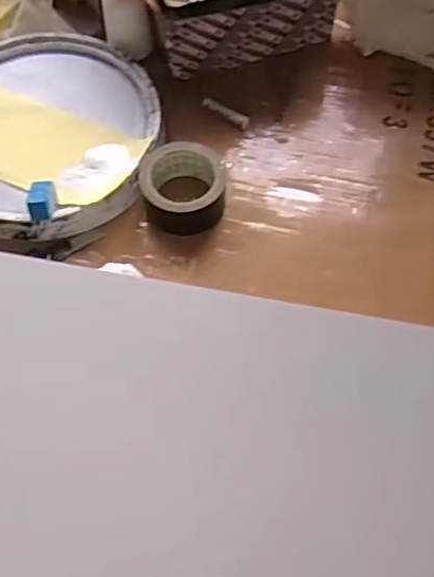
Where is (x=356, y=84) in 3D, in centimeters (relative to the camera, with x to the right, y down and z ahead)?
(19.4, -28.3, 84.0)

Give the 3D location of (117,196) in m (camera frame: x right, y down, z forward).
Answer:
(-0.118, -0.109, 0.708)

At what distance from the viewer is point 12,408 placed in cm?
30.7

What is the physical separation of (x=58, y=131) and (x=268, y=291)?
34.1 cm

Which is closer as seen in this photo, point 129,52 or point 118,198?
point 118,198

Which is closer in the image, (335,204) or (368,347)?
(368,347)

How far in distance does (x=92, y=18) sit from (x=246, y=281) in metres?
0.499

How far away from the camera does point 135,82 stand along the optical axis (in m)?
0.792

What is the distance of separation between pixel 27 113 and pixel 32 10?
168mm

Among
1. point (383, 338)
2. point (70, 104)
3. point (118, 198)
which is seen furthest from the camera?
point (70, 104)

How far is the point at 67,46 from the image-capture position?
0.816 metres

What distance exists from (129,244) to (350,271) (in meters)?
0.265

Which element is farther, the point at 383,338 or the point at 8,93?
the point at 8,93

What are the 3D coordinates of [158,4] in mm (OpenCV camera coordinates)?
(-70, -339, 721)

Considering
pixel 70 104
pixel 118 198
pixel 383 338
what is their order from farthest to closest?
pixel 70 104 → pixel 118 198 → pixel 383 338

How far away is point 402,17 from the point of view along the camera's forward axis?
0.796m

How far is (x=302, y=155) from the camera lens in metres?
0.772

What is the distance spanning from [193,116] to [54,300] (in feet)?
1.751

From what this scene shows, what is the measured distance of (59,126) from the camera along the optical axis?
0.768 meters

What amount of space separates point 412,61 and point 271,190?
11.43 inches

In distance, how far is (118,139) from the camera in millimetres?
758

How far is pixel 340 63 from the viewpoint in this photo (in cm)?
85.4

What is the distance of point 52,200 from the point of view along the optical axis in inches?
26.79
